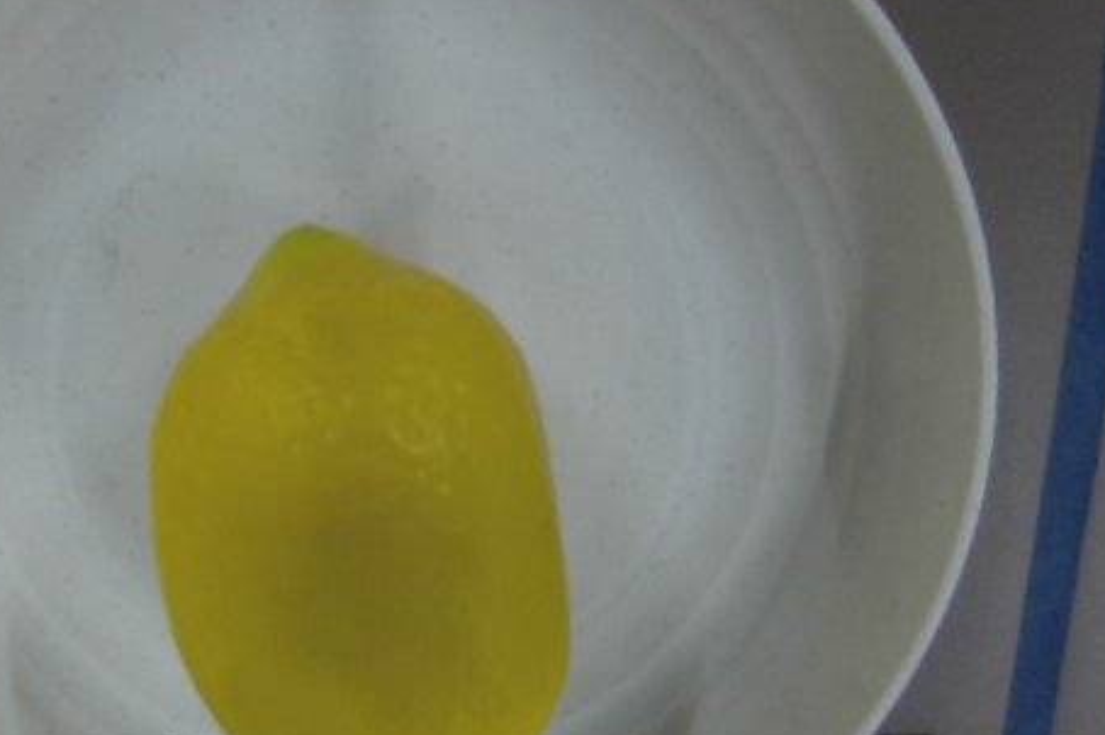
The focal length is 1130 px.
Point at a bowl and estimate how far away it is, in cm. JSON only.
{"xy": [485, 25], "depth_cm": 18.9}
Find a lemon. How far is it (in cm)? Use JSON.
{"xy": [354, 512], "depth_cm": 14.3}
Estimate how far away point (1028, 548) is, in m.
0.213
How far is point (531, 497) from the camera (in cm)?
15.2
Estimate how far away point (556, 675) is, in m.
0.158
